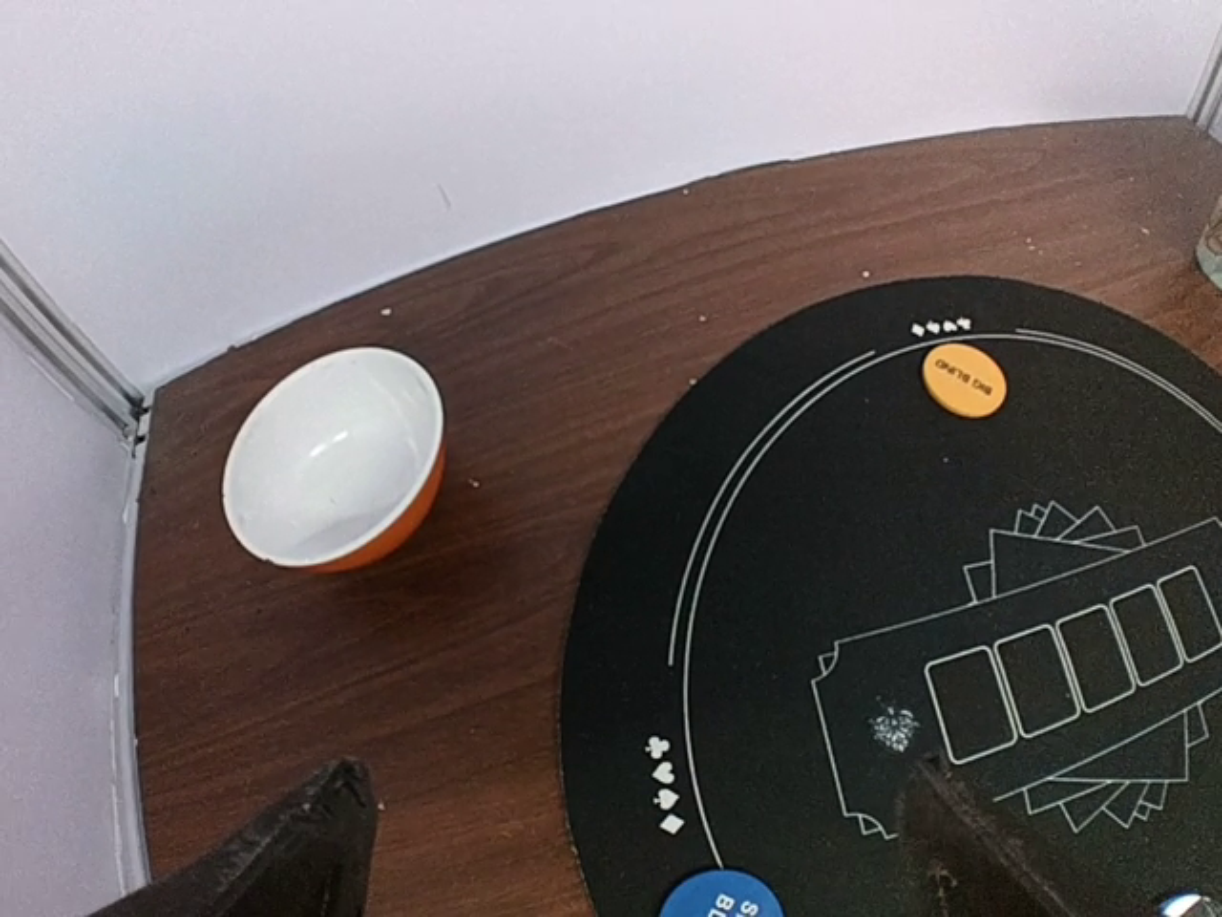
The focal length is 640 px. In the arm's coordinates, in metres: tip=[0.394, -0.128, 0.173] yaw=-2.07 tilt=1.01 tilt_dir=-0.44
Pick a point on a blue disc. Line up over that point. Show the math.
Blue disc: at (718, 893)
Where the gripper would land: (681, 829)
Offset right in the picture ≈ 0.014 m
Offset up in the picture ≈ -0.026 m
Picture right, in the arm's axes = (cos(yaw), sin(yaw)) = (cos(-2.07), sin(-2.07)) = (-0.479, -0.878)
Picture up, in the arm's axes = (-sin(yaw), cos(yaw)) = (0.878, -0.479)
Move = offset right × picture right + offset up × picture up = 0.014 × (-0.479, -0.878) + (-0.026) × (0.878, -0.479) = (-0.030, 0.000) m
Target = tip + move = (0.394, -0.128) + (-0.030, 0.000) = (0.364, -0.128) m
Distance to move = √((-0.030)² + 0.000²) = 0.030 m
Already lined up (within 0.02 m)? 0.030 ≥ 0.02, so no
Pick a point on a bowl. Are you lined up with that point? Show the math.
Bowl: at (337, 459)
Where the gripper would land: (681, 829)
Offset right in the picture ≈ -0.171 m
Offset up in the picture ≈ 0.170 m
Picture right, in the arm's axes = (cos(yaw), sin(yaw)) = (cos(-2.07), sin(-2.07)) = (-0.479, -0.878)
Picture up, in the arm's axes = (-sin(yaw), cos(yaw)) = (0.878, -0.479)
Move = offset right × picture right + offset up × picture up = -0.171 × (-0.479, -0.878) + 0.170 × (0.878, -0.479) = (0.231, 0.069) m
Target = tip + move = (0.394, -0.128) + (0.231, 0.069) = (0.625, -0.059) m
Distance to move = √(0.231² + 0.069²) = 0.241 m
Lined up (within 0.02 m)? 0.241 ≥ 0.02, so no
